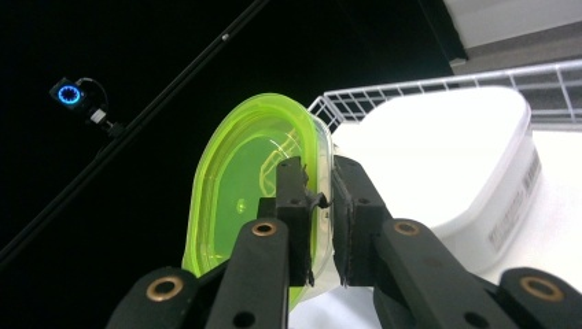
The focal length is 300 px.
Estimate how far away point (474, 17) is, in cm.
158.7
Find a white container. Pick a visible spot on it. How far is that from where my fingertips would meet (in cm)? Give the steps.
Where the fingertips would meet: pixel (314, 181), depth ≈ 11.2 cm
White container: pixel (441, 145), depth ≈ 18.7 cm
Ahead = object depth − fingertip depth = 18.7 − 11.2 = 7.5 cm
Right of the fingertips ≈ 8.6 cm
Down from the fingertips ≈ -1.8 cm
Total distance = √(ahead² + right² + down²) = √(7.5² + 8.6² + (-1.8)²) = 11.6 cm
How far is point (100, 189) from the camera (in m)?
1.008
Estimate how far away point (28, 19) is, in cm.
86.4
